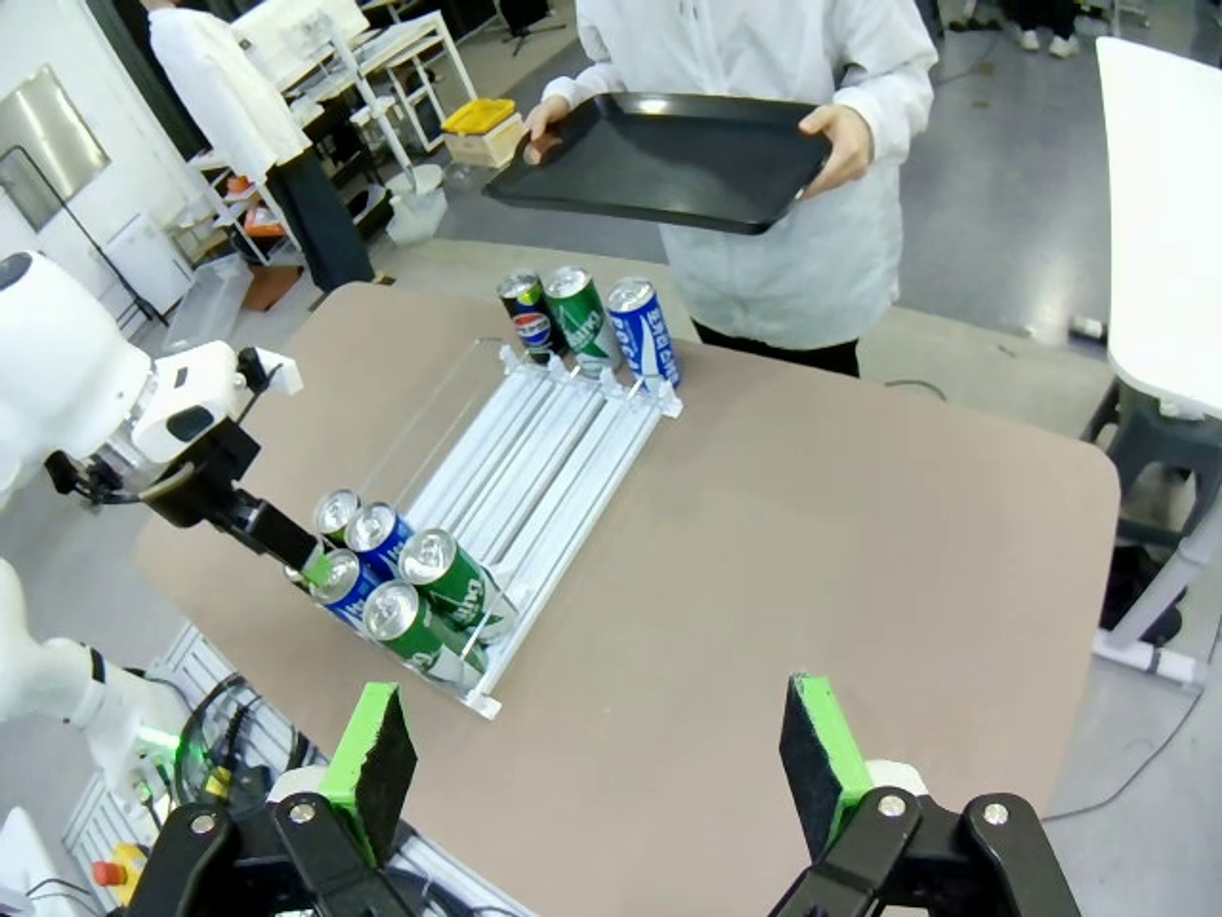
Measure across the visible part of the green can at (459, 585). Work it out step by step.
Real size ≈ 5.0 cm
Opposite edges: (438, 608), (479, 566)
Apparent size = √((479 - 438)² + (608 - 566)²) = 59 px
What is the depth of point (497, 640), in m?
0.63
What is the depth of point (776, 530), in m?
0.63
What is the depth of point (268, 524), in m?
0.45
